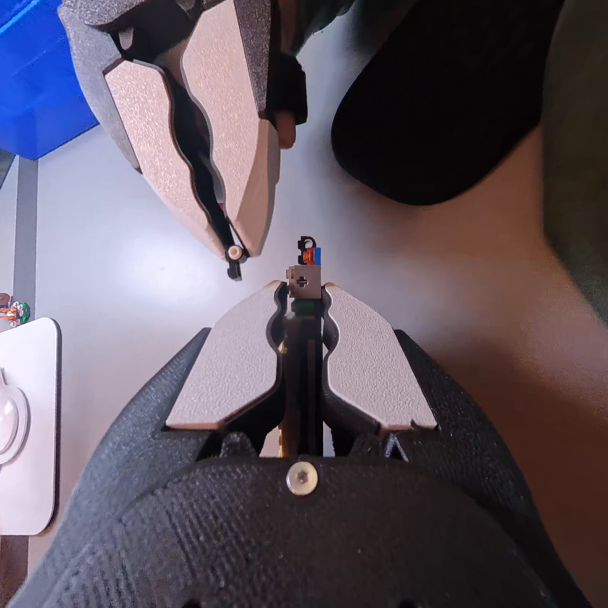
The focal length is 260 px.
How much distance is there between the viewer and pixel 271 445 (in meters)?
0.20

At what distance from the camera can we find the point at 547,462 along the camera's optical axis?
14.6 cm

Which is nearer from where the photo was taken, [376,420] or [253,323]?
[376,420]

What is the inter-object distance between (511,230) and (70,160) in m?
0.51

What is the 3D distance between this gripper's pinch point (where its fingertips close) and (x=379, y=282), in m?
0.07

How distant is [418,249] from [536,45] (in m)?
0.14

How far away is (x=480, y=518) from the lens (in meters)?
0.04

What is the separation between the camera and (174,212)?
0.398ft

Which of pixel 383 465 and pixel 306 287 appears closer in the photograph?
pixel 383 465

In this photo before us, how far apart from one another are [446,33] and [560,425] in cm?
27.1

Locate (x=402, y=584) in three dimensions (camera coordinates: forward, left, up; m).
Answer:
(0.038, -0.015, -0.042)

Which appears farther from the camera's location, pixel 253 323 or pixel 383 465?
pixel 253 323

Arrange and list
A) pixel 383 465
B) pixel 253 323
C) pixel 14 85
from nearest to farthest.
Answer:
1. pixel 383 465
2. pixel 253 323
3. pixel 14 85

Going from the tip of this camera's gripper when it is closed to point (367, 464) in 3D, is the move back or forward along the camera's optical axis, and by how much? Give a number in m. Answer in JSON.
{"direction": "back", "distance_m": 0.092}

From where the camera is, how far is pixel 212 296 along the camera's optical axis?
23.9 centimetres

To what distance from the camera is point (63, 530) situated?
46mm

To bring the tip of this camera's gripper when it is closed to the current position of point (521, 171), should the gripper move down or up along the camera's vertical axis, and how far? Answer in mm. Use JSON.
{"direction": "up", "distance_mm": 80}

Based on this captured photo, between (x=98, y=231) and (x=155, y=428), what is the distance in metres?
0.34

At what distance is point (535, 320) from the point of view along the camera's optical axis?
15.8 cm

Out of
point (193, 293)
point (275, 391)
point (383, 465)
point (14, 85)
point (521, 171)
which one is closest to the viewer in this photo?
point (383, 465)

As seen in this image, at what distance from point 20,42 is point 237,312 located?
37.1cm

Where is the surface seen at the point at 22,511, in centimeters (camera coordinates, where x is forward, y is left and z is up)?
(26.8, 29.5, -21.9)

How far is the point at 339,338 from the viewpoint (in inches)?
3.57

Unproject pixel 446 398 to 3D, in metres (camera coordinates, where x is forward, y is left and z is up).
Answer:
(0.070, -0.039, -0.026)

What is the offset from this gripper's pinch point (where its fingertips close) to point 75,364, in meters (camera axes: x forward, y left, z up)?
(0.139, 0.253, -0.076)

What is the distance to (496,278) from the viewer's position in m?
0.17

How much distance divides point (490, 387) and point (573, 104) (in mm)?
166
